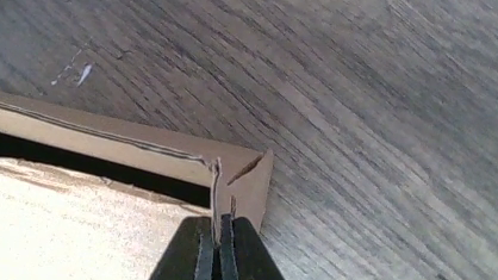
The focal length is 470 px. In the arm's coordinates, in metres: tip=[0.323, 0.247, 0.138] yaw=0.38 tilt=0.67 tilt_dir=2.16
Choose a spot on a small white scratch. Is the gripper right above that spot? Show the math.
Small white scratch: at (85, 73)
Going straight down, the gripper lands at: (215, 244)
Offset right in the image ≈ -0.089 m
Offset up in the image ≈ 0.066 m
Image right, in the arm's axes = (cos(yaw), sin(yaw)) = (cos(0.38), sin(0.38)) = (0.929, 0.371)
Image up, in the arm's axes = (-sin(yaw), cos(yaw)) = (-0.371, 0.929)
Move = offset right * image right + offset up * image up = -0.089 * (0.929, 0.371) + 0.066 * (-0.371, 0.929) = (-0.107, 0.028) m
Goal = tip + move = (0.323, 0.247) + (-0.107, 0.028) = (0.216, 0.275) m
Length of the move = sqrt((-0.107)^2 + 0.028^2) = 0.111 m
Lined up (within 0.02 m)? 0.111 >= 0.02, so no
